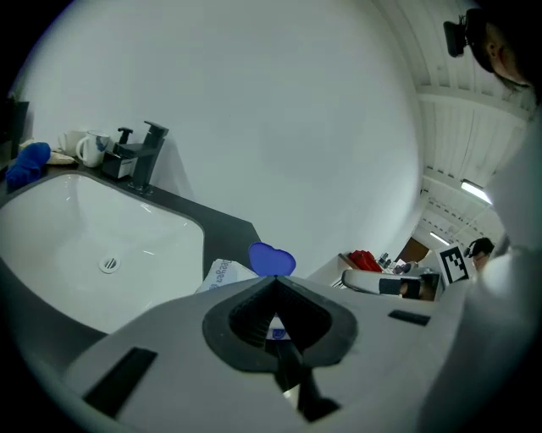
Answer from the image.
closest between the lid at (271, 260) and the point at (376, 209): The lid at (271, 260)
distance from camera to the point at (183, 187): 36.0 centimetres
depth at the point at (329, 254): 95.4 centimetres
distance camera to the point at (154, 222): 24.6 centimetres
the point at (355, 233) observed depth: 99.8 centimetres
